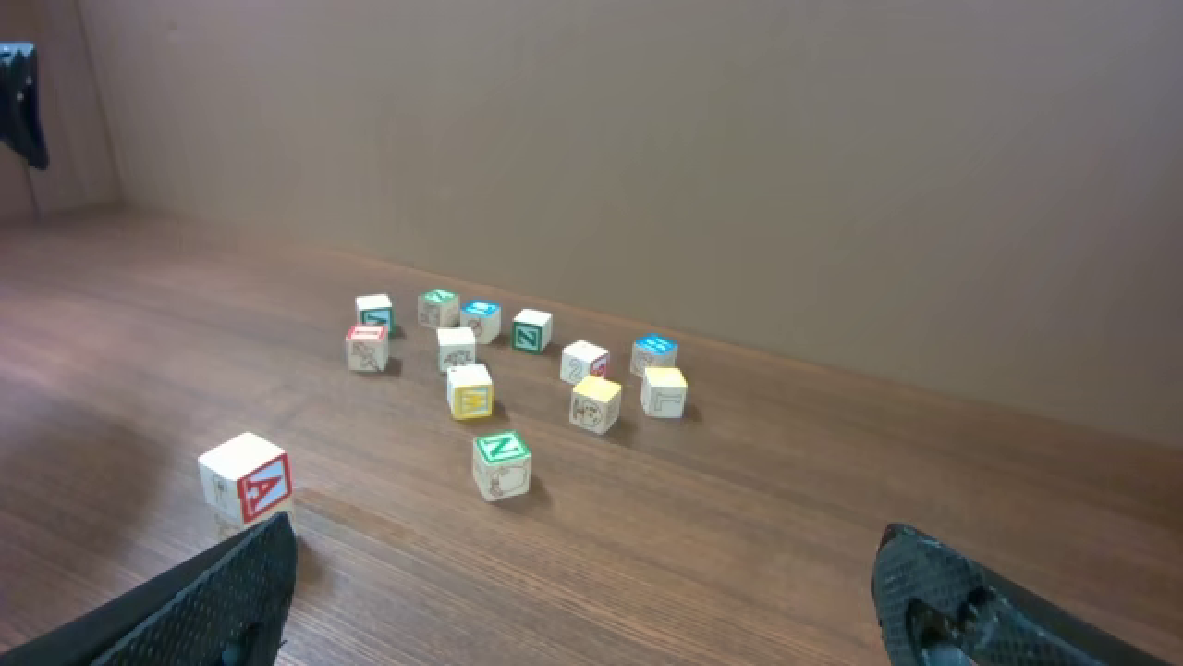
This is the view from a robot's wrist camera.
Width-wise, the aeroplane cube at (500, 450) comes in at 0.035 meters.
The estimated depth of the pale cube at (470, 382) from the camera is 0.452 meters.
